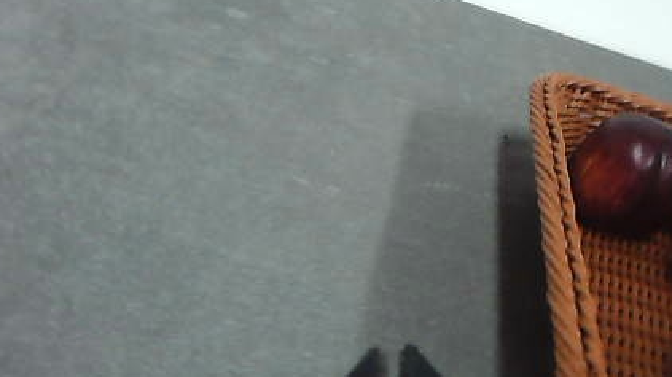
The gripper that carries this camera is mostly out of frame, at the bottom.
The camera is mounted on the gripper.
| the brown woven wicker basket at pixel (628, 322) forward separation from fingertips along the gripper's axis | 18.5cm. |
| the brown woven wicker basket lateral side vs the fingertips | Right. |
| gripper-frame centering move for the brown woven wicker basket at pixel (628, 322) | 10.6cm to the right, 9.9cm down. |
